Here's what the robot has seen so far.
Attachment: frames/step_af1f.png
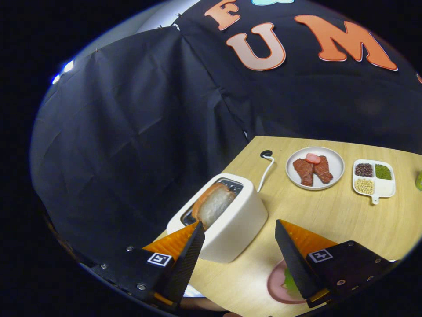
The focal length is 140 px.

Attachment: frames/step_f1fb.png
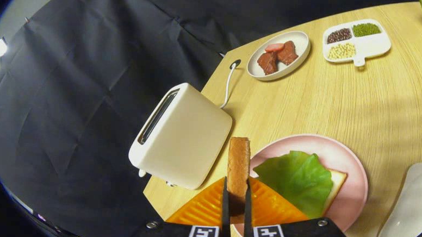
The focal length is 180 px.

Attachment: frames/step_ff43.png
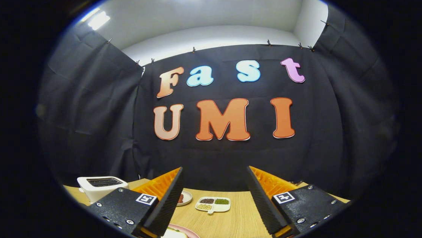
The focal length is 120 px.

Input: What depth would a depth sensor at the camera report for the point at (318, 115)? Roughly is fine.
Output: 651 millimetres
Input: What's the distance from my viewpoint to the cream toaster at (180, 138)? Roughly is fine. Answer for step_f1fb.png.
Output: 324 millimetres
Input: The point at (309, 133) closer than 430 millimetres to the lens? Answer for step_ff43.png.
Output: No
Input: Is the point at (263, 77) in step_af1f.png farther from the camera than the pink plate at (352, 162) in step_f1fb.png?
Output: Yes
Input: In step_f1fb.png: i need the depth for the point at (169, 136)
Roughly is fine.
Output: 312 millimetres
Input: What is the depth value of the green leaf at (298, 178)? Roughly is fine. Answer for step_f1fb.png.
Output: 203 millimetres
